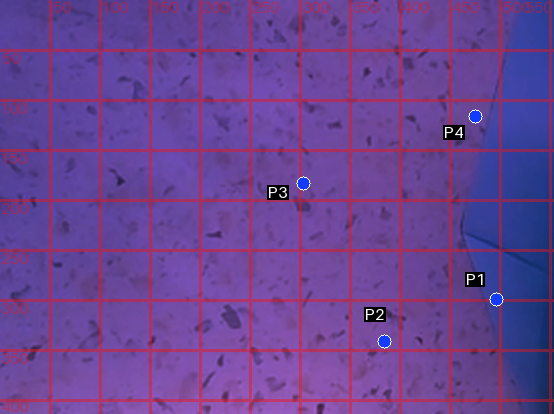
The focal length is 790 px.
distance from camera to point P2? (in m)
Roughly 0.169 m.
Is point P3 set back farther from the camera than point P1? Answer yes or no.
No.
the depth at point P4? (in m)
Roughly 0.182 m.
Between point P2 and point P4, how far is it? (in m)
Roughly 0.056 m.
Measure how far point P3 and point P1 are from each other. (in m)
Roughly 0.062 m.
